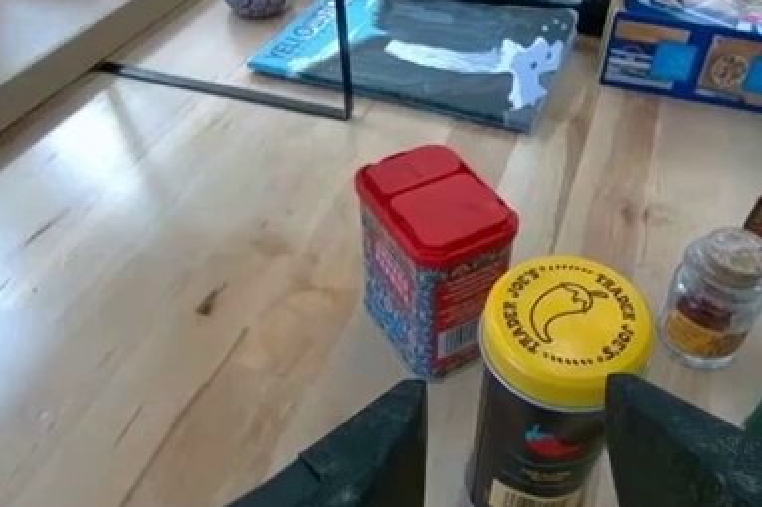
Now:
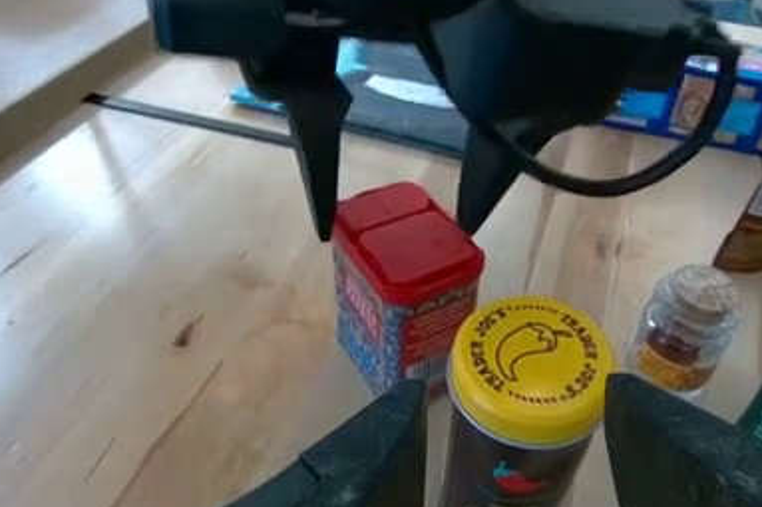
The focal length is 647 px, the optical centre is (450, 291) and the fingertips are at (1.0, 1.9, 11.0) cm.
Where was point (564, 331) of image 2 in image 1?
[599, 291]
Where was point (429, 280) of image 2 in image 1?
[463, 242]
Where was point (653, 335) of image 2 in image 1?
[684, 300]
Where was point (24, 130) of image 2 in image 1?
[38, 96]
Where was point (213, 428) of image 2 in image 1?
[240, 394]
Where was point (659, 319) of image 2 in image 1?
[690, 283]
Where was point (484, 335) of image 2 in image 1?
[517, 295]
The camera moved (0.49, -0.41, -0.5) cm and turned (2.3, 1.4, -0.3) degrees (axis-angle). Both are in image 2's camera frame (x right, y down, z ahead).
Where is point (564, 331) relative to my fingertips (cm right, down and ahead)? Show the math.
Same point in image 1: (599, 291)
Lens distortion: small, but there's too little parallax to triangulate reliably
Estimated depth ≈ 19.6 cm
Right of the camera = (x − centre x) × depth ÷ focal length = (564 − 450) × 19.6 ÷ 647 = 3.5 cm
Down from the camera = (y − centre y) × depth ÷ focal length = (331 − 291) × 19.6 ÷ 647 = 1.2 cm
Offset = (right, down, depth) − fingertips = (3.5, 1.2, 19.6) − (1.0, 1.9, 11.0) = (2.5, -0.7, 8.6) cm
Would closing now pinch that exact spot? no
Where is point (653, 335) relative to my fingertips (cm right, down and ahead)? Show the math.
Same point in image 1: (684, 300)
Lens distortion: small, but there's too little parallax to triangulate reliably
Estimated depth ≈ 29.9 cm
Right of the camera = (x − centre x) × depth ÷ focal length = (653 − 450) × 29.9 ÷ 647 = 9.4 cm
Down from the camera = (y − centre y) × depth ÷ focal length = (335 − 291) × 29.9 ÷ 647 = 2.0 cm
Offset = (right, down, depth) − fingertips = (9.4, 2.0, 29.9) − (1.0, 1.9, 11.0) = (8.4, 0.1, 18.9) cm
Would closing now pinch that exact spot? no
